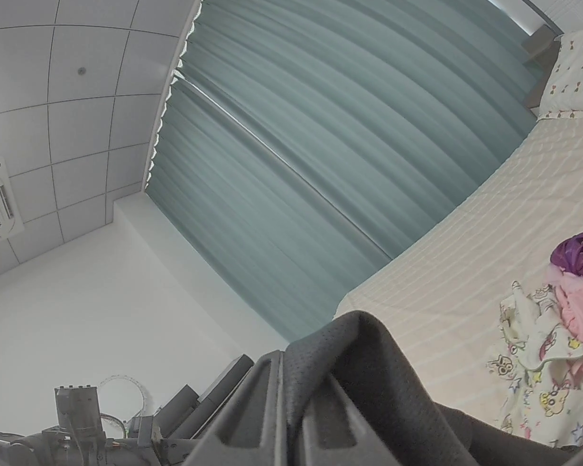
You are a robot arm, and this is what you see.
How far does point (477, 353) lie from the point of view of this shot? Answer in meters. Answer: 0.42 m
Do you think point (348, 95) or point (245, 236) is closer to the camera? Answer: point (348, 95)
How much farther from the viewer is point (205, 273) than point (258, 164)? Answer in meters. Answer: 0.74 m
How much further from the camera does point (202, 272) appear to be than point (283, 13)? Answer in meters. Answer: 1.34 m
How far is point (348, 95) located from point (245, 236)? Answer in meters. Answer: 1.55 m
